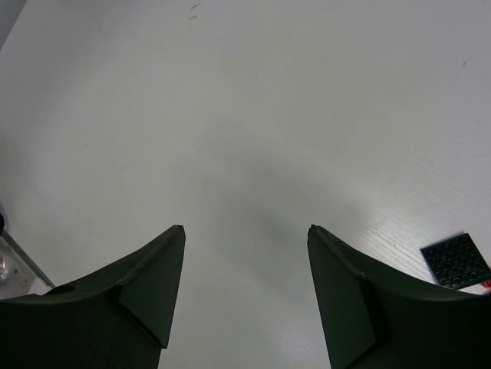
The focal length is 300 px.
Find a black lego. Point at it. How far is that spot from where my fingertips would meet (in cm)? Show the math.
Where the fingertips would meet: at (245, 232), depth ~ 14.9 cm
Black lego: at (456, 261), depth ~ 30.6 cm
Ahead = object depth - fingertip depth = 30.6 - 14.9 = 15.7 cm
Right of the fingertips ~ 21.4 cm
Down from the fingertips ~ 5.4 cm
Total distance = sqrt(ahead**2 + right**2 + down**2) = sqrt(15.7**2 + 21.4**2 + 5.4**2) = 27.1 cm
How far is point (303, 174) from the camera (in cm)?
37.0
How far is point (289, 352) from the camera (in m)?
0.35
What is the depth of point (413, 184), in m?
0.33
